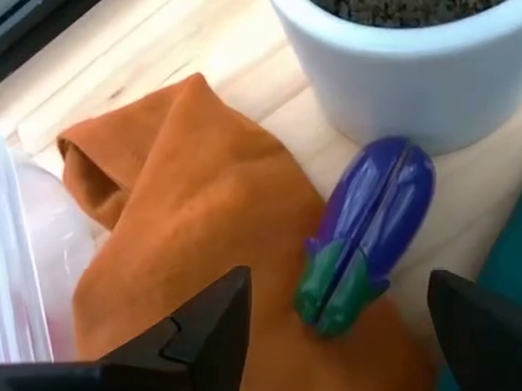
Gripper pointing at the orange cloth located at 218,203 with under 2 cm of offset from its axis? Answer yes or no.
no

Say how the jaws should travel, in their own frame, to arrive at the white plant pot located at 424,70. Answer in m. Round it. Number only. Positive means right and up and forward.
(0.02, 0.06, 0.02)

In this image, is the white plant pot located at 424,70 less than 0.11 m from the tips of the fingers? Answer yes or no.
yes

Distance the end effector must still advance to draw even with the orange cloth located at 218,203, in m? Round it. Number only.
0.03

